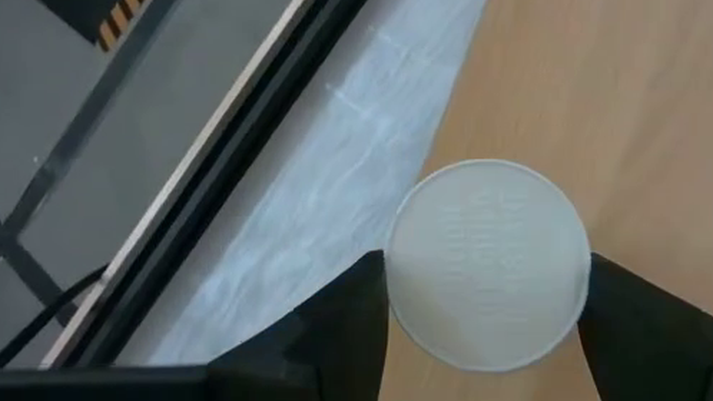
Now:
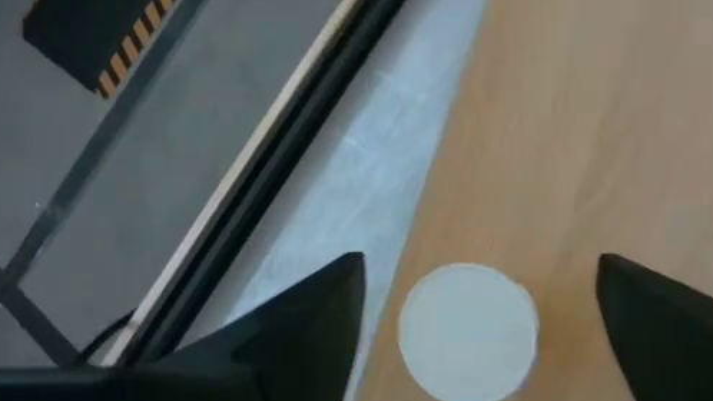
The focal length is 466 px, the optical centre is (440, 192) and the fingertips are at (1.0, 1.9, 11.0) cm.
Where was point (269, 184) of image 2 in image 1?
[251, 137]
